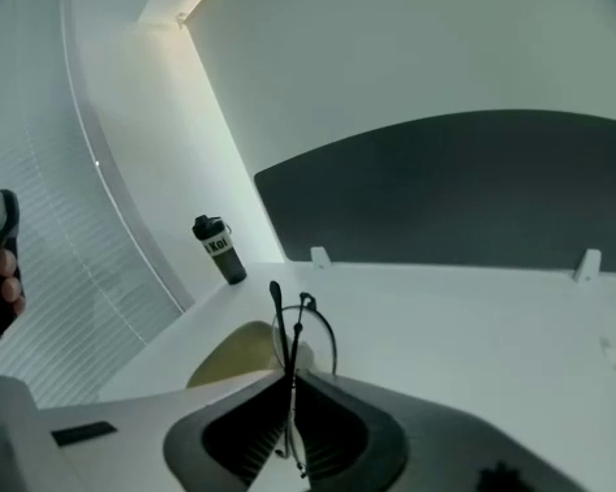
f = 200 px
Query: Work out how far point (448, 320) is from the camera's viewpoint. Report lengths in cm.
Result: 23.3cm
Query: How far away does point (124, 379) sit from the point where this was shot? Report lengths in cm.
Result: 28.8cm
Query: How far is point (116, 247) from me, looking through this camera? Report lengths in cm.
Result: 38.9cm
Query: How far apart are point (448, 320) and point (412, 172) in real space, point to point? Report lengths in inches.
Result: 8.8in
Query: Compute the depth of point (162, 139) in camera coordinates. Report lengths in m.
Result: 0.473m
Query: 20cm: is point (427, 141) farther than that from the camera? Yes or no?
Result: yes
